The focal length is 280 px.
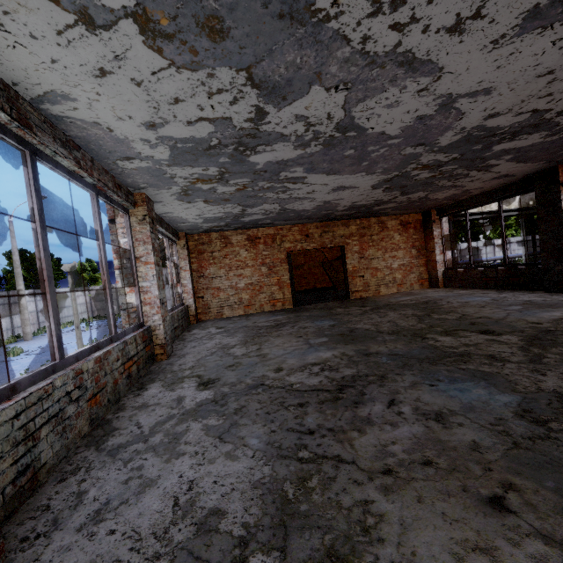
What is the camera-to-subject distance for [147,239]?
17.4 feet

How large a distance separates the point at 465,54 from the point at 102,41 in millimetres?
3116

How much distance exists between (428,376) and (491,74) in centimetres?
334

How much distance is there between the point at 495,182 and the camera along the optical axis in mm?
8008

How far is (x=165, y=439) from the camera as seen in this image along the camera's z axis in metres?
2.57

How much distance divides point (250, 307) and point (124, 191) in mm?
6621

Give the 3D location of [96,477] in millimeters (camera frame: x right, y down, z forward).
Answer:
(-1417, 1498, 2154)

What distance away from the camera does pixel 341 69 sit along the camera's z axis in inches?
104

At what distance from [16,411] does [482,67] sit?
5065 mm

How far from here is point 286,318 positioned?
8477 mm

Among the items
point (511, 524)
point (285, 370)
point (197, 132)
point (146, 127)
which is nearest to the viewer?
point (511, 524)

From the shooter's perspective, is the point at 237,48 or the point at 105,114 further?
the point at 105,114

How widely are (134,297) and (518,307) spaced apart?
26.4 feet

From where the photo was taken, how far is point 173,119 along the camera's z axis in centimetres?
310

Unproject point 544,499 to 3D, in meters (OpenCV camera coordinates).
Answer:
(1.42, 1.17, 1.51)

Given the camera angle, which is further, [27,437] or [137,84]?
[137,84]

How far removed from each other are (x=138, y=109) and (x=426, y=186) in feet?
23.1

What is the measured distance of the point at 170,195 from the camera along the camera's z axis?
5.68 meters

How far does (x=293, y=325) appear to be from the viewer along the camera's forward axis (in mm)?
7238

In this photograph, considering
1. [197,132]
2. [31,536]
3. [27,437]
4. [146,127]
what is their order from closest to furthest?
1. [31,536]
2. [27,437]
3. [146,127]
4. [197,132]

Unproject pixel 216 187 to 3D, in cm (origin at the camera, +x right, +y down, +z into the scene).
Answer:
(-127, -185, 555)

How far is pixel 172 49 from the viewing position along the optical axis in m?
2.19

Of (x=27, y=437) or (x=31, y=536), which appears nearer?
(x=31, y=536)
